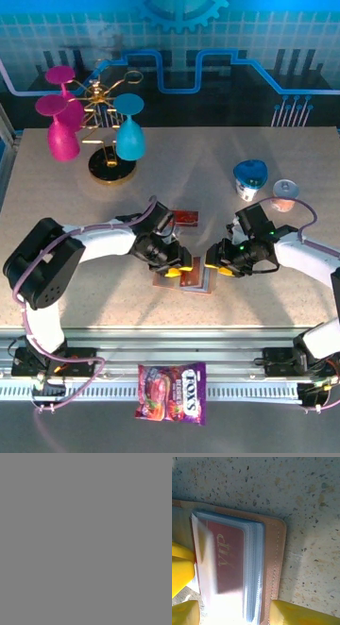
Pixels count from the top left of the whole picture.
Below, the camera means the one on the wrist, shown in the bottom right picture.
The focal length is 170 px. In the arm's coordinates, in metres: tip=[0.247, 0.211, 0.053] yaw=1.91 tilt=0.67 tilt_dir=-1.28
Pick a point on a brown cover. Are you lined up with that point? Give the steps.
Brown cover: at (276, 553)
Going straight down, the gripper lands at: (266, 577)
Gap right in the picture ≈ 0.003 m
Gap up in the picture ≈ 0.018 m
Picture right, in the arm's axes = (cos(yaw), sin(yaw)) = (cos(1.91), sin(1.91)) = (-0.333, 0.943)
Picture up, in the arm's axes = (-sin(yaw), cos(yaw)) = (-0.943, -0.333)
Move = gap right × picture right + gap up × picture up = 0.003 × (-0.333, 0.943) + 0.018 × (-0.943, -0.333) = (-0.018, -0.003) m
Target = tip + move = (0.247, 0.211) + (-0.018, -0.003) = (0.229, 0.208) m
Distance to move = √((-0.018)² + (-0.003)²) = 0.018 m
Lined up (within 0.02 m)? 0.018 < 0.02, so yes
